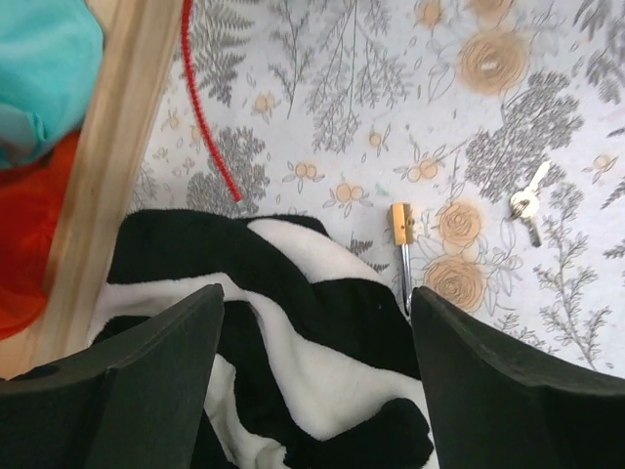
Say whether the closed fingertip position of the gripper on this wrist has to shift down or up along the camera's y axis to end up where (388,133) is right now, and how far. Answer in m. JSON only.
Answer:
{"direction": "up", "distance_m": 0.090}

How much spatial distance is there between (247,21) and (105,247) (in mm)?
219

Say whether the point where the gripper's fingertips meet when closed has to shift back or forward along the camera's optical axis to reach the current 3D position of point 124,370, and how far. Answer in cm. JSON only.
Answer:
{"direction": "back", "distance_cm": 7.1}

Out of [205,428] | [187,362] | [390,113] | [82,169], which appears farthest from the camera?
[82,169]

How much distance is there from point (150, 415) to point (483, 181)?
0.242 meters

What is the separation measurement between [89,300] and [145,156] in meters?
0.134

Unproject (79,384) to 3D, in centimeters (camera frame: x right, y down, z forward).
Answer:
(-3.6, 2.3, 6.5)

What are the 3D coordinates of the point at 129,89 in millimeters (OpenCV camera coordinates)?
(-137, -109, 318)

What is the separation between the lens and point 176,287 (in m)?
0.252

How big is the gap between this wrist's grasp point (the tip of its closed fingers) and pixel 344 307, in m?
0.104

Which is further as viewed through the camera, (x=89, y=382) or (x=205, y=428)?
(x=205, y=428)

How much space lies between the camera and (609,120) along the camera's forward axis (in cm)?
24.4

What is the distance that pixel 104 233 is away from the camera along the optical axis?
0.354m

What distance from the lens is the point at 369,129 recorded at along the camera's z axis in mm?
293

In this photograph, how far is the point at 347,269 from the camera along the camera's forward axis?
263 mm

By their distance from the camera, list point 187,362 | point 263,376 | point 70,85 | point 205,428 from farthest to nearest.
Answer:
point 70,85 > point 263,376 > point 205,428 > point 187,362

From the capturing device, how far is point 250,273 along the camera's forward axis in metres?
0.241

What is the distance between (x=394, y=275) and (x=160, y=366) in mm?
217

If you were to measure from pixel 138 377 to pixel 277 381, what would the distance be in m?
0.171

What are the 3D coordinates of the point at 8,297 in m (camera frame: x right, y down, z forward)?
(-0.204, 0.042, 0.284)

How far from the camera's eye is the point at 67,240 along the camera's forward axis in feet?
1.060

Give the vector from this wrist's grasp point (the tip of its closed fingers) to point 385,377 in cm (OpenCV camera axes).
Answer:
(4.1, 6.4, 9.7)

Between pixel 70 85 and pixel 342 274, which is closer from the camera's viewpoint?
pixel 342 274

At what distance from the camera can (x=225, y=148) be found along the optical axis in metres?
0.332

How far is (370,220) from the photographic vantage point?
0.295 meters

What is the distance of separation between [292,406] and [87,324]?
23.6cm

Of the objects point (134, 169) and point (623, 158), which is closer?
point (623, 158)
